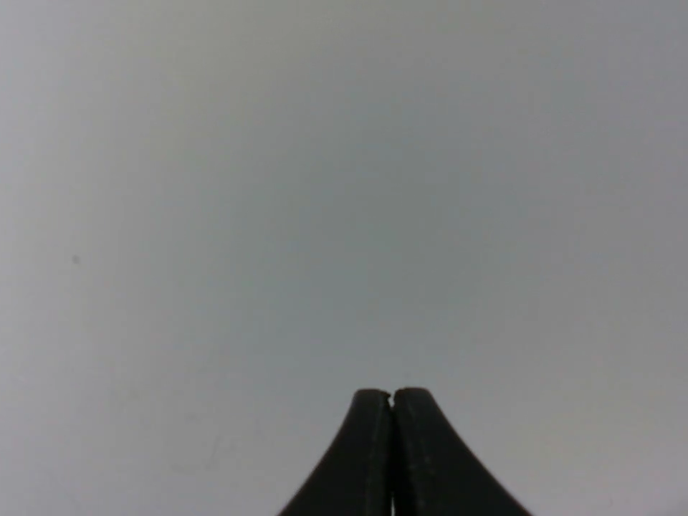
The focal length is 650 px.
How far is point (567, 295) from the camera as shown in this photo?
0.579 metres

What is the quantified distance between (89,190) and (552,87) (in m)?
0.412

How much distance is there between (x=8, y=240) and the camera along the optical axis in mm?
582

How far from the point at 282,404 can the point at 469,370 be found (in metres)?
0.172

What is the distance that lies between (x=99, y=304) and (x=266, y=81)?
0.800 feet

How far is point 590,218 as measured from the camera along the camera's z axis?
575mm

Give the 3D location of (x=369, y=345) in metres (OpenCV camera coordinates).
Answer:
(0.023, 0.078, 0.582)

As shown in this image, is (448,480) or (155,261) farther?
(155,261)

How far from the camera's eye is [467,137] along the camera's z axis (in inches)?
22.43

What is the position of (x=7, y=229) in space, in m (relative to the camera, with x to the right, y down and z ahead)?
(-0.292, -0.024, 0.582)

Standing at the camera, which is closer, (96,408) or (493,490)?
(493,490)

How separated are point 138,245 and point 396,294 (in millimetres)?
231

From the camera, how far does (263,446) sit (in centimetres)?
58.7

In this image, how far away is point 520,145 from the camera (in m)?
0.571

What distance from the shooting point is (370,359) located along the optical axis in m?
0.583

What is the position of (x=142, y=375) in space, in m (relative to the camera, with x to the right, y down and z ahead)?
(-0.179, 0.105, 0.586)

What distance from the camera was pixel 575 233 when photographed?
1.889 ft

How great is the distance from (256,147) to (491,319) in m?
0.259

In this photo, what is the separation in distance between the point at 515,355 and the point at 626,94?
0.819ft

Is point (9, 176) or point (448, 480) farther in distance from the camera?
point (9, 176)

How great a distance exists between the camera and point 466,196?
574 mm
